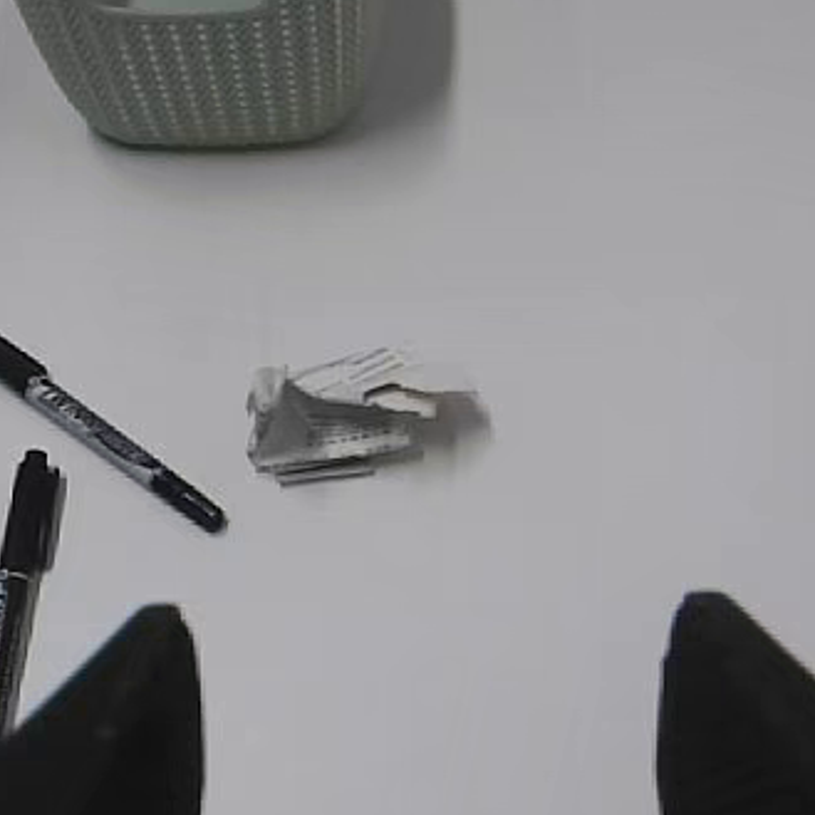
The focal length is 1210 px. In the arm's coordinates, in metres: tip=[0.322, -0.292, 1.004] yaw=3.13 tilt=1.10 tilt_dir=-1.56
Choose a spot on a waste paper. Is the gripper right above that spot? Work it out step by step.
Waste paper: at (353, 417)
Going straight down, the gripper lands: below the picture
Gap right in the picture ~ -0.032 m
Gap up in the picture ~ 0.209 m
Picture right, in the arm's axes = (cos(yaw), sin(yaw)) = (cos(3.13), sin(3.13)) = (-1.000, 0.012)
Picture up, in the arm's axes = (-sin(yaw), cos(yaw)) = (-0.012, -1.000)
Move = gap right * picture right + gap up * picture up = -0.032 * (-1.000, 0.012) + 0.209 * (-0.012, -1.000) = (0.029, -0.209) m
Target = tip + move = (0.322, -0.292) + (0.029, -0.209) = (0.351, -0.501) m
Distance to move = sqrt(0.029**2 + (-0.209)**2) = 0.211 m
Lined up (within 0.02 m)? 0.211 >= 0.02, so no
